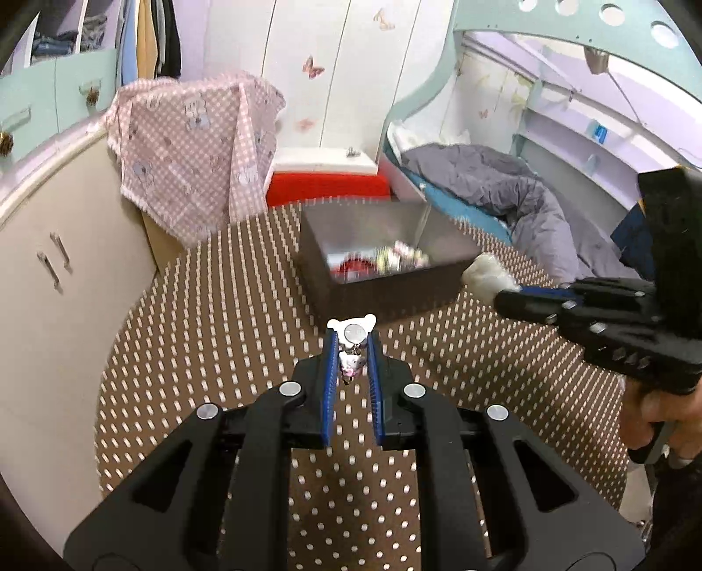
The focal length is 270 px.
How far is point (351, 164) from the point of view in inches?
52.55

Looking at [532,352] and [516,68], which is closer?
[532,352]

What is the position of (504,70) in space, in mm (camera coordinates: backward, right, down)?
(-1285, 1072, -1417)

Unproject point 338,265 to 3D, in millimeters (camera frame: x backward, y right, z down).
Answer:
(-267, -13, -7)

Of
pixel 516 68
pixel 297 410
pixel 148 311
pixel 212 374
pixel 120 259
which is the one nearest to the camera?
pixel 297 410

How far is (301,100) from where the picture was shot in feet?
4.17

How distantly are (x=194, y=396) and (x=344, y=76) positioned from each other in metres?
1.59

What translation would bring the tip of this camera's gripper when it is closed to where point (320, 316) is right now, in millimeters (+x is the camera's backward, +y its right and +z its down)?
(-83, -25, 0)

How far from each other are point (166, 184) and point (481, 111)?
6.268 ft

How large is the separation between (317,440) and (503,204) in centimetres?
124.9

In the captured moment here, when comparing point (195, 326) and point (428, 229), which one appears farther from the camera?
point (428, 229)

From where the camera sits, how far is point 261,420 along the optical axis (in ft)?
0.21

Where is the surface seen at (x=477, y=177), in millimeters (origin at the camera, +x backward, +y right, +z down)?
(-1160, 602, -457)

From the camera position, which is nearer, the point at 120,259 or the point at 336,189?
the point at 120,259

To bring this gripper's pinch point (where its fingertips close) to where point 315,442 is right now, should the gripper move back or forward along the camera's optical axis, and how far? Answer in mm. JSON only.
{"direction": "back", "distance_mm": 66}

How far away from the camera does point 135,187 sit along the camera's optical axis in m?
0.67

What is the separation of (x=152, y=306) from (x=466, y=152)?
1.58 m

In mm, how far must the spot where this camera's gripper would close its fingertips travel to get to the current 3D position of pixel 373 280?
57

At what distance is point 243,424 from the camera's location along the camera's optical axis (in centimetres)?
6.5

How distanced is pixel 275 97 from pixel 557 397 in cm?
142.7

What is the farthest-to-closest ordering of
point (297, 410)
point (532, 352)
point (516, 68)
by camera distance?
point (516, 68), point (532, 352), point (297, 410)

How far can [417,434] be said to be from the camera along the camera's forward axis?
6.4cm

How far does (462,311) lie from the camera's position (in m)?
0.26

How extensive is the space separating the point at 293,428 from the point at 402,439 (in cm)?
3.0

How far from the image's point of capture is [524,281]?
1.045ft

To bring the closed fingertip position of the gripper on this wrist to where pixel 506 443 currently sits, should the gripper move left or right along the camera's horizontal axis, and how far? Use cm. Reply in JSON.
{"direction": "right", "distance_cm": 4.0}

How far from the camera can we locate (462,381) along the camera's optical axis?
0.647ft
